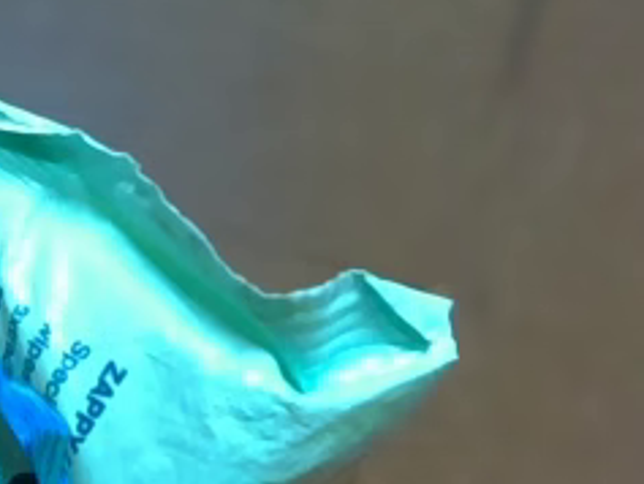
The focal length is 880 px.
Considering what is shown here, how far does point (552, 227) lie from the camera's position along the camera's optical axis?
197mm

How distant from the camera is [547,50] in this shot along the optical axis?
0.577 ft

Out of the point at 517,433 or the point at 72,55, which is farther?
the point at 517,433

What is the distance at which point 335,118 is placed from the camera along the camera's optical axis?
0.179 metres

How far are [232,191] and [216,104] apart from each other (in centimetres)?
2.0

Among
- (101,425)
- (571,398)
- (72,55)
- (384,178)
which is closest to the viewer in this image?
(101,425)

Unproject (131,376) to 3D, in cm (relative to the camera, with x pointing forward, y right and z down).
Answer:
(8.1, -1.8, 1.3)

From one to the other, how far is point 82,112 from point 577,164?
0.323ft

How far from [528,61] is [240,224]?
0.064m

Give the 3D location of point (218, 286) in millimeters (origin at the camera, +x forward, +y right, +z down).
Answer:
(87, -10, 4)

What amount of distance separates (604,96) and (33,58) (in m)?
0.109

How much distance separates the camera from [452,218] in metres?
0.194

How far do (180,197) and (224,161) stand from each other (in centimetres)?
1.2

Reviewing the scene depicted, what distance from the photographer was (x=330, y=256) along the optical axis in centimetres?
19.6

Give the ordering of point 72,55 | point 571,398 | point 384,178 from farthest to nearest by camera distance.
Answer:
point 571,398 → point 384,178 → point 72,55

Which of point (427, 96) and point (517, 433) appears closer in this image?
point (427, 96)

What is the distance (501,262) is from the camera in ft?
0.658

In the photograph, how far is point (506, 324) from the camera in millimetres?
210

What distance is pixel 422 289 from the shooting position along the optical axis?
0.203 meters

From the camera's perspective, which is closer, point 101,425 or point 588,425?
point 101,425

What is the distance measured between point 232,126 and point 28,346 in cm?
10.3

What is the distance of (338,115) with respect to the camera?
0.179m

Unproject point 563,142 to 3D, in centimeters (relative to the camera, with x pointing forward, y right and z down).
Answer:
(18.7, 4.5, -2.0)
